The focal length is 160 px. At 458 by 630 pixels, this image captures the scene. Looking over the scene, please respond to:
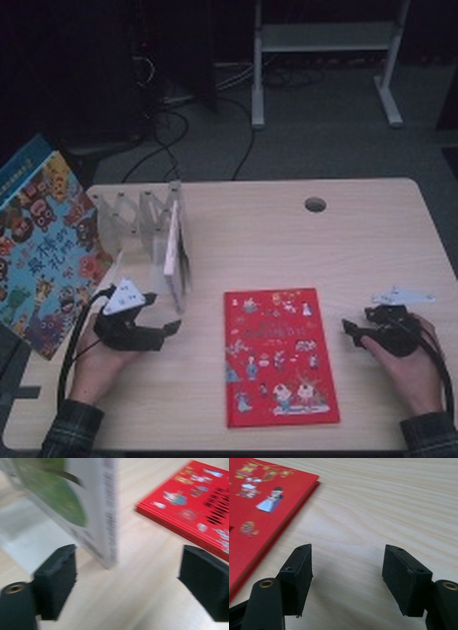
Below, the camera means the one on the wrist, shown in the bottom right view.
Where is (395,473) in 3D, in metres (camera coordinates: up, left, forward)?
(0.074, -0.054, 0.168)

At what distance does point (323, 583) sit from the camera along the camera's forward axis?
0.109 metres

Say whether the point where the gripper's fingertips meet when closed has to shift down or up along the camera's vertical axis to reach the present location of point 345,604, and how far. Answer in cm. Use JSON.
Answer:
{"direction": "down", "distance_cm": 3.3}

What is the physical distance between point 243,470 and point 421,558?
0.190m

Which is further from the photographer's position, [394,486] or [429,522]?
[394,486]

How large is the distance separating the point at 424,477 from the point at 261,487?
0.535 ft

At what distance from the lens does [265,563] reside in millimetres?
116

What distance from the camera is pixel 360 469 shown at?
0.172 meters

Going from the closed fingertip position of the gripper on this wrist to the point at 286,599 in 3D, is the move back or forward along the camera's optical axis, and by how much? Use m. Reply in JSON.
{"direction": "back", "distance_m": 0.046}

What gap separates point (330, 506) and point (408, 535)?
0.072 meters

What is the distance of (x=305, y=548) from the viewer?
0.086 metres

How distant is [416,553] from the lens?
12.1 centimetres

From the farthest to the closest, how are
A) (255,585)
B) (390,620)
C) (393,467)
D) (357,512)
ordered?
(393,467) → (357,512) → (390,620) → (255,585)

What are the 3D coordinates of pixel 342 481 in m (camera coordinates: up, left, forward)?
(0.064, 0.001, 0.162)

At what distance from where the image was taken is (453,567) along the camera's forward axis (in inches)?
4.54

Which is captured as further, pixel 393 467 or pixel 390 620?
pixel 393 467

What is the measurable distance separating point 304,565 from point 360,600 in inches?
1.96

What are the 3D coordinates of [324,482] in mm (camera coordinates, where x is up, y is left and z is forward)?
(64, 20, 162)

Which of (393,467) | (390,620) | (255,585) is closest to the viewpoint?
(255,585)

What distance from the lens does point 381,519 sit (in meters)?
0.137

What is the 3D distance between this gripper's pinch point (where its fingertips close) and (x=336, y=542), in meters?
0.017

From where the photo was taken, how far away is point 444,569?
0.115 metres

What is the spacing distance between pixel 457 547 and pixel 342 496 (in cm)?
10.3

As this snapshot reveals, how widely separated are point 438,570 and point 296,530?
0.113 m

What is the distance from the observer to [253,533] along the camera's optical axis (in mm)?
117

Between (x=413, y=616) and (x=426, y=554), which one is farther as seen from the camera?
(x=426, y=554)

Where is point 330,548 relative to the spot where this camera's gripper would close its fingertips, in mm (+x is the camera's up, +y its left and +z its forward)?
(3, 11, 10)
